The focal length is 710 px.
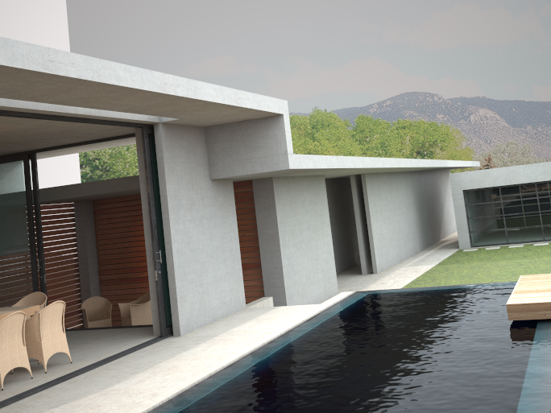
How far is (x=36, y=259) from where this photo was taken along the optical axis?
1314 centimetres

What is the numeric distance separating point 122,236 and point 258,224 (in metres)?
3.62

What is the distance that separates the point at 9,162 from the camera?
43.5ft

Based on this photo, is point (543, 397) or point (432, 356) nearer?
point (543, 397)

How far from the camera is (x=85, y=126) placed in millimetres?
10606

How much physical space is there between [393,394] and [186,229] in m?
5.56

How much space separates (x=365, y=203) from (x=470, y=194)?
654 cm

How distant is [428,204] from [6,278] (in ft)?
65.3

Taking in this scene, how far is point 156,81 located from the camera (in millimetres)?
8250

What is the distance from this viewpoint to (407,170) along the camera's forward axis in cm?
2400

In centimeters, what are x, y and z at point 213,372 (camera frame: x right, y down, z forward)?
(-71, 188, 848)

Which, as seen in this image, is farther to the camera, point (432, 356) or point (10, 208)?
point (10, 208)

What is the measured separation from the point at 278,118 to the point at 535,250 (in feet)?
46.0

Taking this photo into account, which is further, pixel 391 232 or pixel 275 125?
pixel 391 232

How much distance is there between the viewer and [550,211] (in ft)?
82.3

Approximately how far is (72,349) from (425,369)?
5.71 metres

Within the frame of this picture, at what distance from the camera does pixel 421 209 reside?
28256 millimetres

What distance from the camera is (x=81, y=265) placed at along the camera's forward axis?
16.9 m

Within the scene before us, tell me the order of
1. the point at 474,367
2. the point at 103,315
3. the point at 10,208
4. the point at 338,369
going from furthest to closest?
the point at 103,315, the point at 10,208, the point at 338,369, the point at 474,367

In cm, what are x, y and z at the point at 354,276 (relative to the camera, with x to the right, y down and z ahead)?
(235, 205, 2137)

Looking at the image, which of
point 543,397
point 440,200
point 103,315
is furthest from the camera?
point 440,200

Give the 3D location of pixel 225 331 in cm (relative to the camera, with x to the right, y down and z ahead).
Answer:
(-75, 186, 1107)

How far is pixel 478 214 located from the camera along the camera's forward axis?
26.1 m
